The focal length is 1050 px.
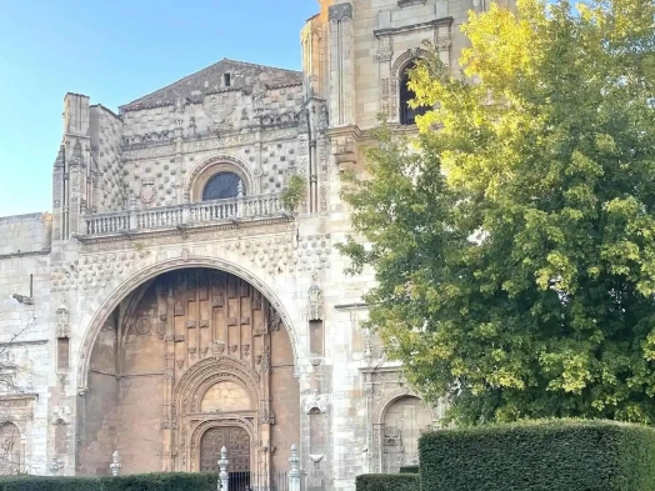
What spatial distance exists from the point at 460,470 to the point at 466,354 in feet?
14.6

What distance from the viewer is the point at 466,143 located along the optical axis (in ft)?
57.4

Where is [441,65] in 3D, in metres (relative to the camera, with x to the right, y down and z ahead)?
(2.04, -3.21, 18.66)

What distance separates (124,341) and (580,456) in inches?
861

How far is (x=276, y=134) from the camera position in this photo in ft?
102

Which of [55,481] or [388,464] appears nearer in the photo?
[55,481]

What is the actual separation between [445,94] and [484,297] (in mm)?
3798

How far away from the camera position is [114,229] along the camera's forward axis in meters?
29.6

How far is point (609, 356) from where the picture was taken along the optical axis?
15289mm

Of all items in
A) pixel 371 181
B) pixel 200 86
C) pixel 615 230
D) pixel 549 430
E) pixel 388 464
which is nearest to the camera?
pixel 549 430

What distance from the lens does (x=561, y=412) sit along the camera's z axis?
1586 cm

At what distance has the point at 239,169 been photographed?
103ft

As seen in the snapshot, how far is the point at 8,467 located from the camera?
29.5 meters

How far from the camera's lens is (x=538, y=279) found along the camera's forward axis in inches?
593

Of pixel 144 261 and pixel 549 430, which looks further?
pixel 144 261

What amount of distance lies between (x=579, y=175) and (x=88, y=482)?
9.07 m

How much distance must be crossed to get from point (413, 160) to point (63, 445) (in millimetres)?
15445

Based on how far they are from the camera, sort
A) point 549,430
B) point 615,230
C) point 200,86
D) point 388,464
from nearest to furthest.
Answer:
point 549,430, point 615,230, point 388,464, point 200,86

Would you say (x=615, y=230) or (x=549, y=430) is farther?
(x=615, y=230)

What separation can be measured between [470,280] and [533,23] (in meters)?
4.76

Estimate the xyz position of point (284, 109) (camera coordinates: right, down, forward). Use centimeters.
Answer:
(-128, -404, 3115)

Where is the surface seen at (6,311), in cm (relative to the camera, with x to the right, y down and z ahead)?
(-920, 190, 3047)

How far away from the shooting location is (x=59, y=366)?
2935cm
